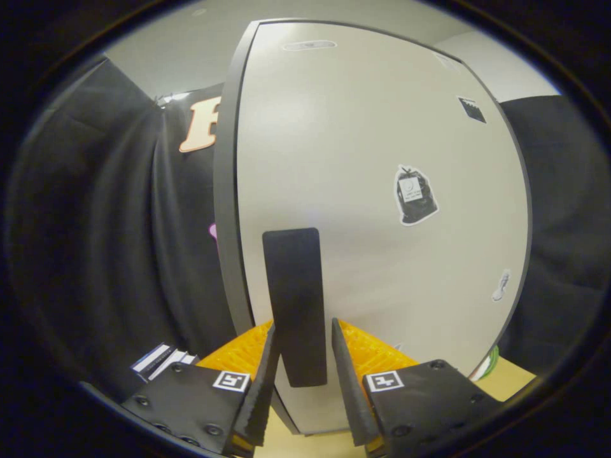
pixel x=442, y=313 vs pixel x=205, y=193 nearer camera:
Pixel x=442, y=313
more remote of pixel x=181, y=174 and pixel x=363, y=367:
Pixel x=181, y=174
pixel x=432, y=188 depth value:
14.3 centimetres
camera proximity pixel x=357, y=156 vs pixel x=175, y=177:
Pixel x=357, y=156
